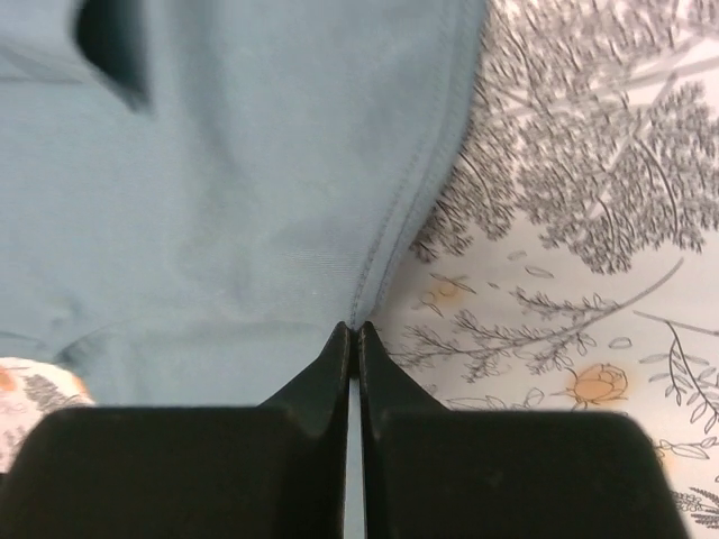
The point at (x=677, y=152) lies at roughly 122 millimeters from the camera.
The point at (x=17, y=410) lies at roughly 342 millimeters from the camera.
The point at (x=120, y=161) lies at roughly 186 millimeters from the camera.
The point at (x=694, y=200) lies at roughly 126 millimeters from the camera.
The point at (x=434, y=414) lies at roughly 34 millimeters from the camera.
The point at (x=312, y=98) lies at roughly 148 millimeters from the camera.
